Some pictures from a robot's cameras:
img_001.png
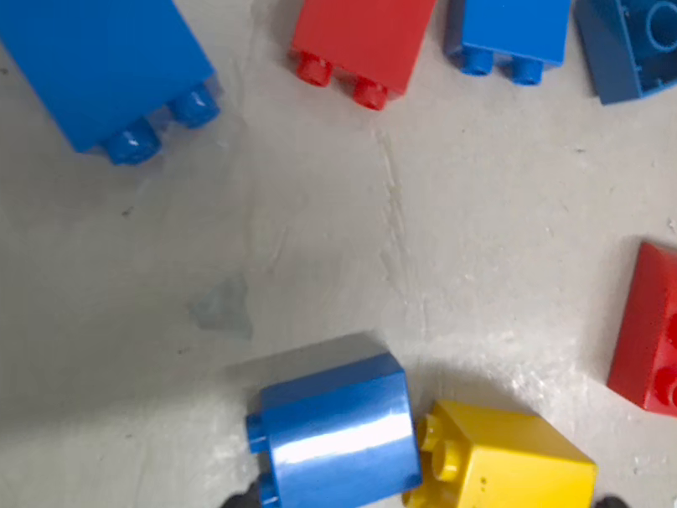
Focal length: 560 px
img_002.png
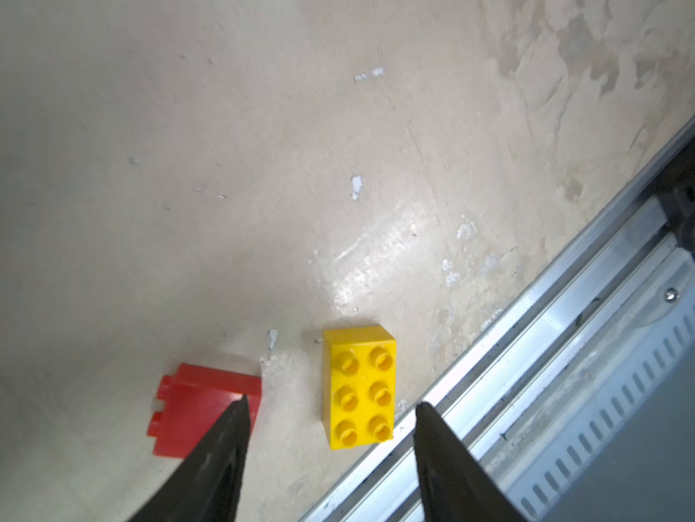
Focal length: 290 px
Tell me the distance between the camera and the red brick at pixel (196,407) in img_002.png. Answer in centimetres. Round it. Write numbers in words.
twelve centimetres
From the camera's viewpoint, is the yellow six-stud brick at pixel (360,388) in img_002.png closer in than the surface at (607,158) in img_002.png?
yes
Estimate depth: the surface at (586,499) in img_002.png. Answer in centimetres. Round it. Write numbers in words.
twenty-one centimetres
